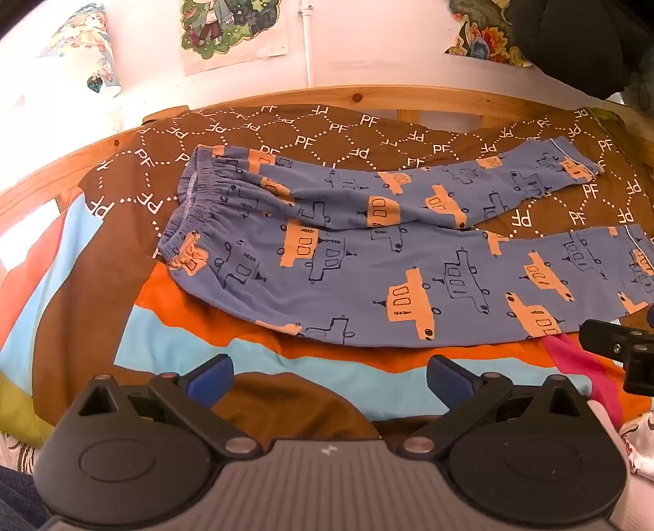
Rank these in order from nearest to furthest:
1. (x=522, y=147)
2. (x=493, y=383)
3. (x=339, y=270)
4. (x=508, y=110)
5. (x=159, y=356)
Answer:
(x=493, y=383)
(x=159, y=356)
(x=339, y=270)
(x=522, y=147)
(x=508, y=110)

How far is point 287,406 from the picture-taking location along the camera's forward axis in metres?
0.175

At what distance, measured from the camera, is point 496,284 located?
0.296m

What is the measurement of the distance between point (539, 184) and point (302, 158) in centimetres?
38.1

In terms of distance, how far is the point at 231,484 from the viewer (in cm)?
4.7

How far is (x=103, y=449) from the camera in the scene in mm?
47

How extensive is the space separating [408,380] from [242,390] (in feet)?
0.385

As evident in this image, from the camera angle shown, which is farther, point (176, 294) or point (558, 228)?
point (558, 228)

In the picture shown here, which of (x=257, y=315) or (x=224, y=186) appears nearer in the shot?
(x=257, y=315)

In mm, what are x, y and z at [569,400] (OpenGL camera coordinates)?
(71, -35, -66)

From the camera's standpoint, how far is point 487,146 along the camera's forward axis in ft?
1.589

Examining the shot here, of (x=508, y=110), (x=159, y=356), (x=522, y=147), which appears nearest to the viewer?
(x=159, y=356)

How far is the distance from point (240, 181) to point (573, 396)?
0.380 metres

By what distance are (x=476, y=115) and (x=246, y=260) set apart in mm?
567

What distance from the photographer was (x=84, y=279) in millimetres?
204

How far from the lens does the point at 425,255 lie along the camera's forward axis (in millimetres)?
332

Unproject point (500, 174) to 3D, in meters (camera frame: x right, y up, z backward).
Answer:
(0.261, 0.171, -0.399)

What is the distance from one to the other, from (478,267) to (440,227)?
7.3 cm

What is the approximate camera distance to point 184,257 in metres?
0.282

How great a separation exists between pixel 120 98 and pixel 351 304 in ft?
2.667

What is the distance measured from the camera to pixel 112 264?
234 mm

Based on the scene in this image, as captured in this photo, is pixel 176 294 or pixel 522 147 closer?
pixel 176 294

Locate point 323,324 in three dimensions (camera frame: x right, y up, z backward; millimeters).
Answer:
(-7, -34, -265)
